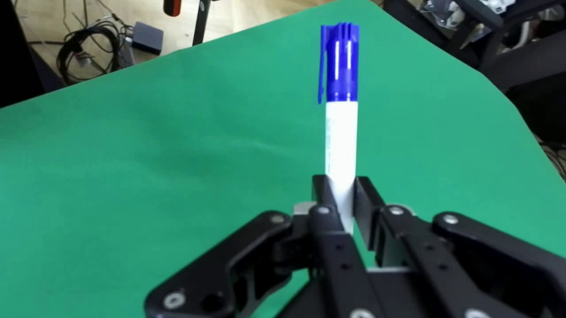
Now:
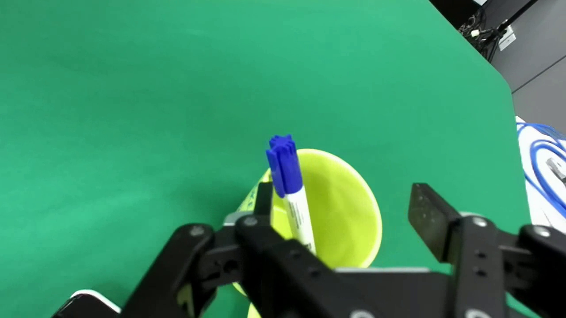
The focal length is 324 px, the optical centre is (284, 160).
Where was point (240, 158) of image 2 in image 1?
hidden
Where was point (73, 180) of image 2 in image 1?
[113, 270]
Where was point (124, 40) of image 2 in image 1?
[199, 146]
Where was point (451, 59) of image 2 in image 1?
[534, 205]
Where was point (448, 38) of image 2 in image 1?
[541, 177]
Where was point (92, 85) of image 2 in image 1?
[159, 185]
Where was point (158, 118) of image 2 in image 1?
[199, 224]
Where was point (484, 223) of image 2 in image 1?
on the gripper
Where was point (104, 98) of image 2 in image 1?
[163, 198]
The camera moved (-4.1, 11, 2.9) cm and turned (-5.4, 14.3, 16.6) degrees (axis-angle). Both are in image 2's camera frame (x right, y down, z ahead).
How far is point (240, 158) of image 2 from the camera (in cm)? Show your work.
In image 1: hidden, so can't triangulate
Depth ≈ 30.4 cm
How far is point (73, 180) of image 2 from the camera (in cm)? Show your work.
In image 1: (113, 270)
Lens distortion: small
With the camera's turn undone = (113, 270) rotated by (5.4, -14.3, -16.6) degrees = (45, 314)
Parallax in y = 314 − 180 = 134 px
Pixels from centre = 314 − 160 = 154 px
Depth = (focal length × move down − pixels from centre × move ahead) ÷ parallax = (324 × 11 − 154 × 2.9) ÷ 134 = (3564 − 446.6) ÷ 134 = 3117.4 ÷ 134 = 23.3 cm
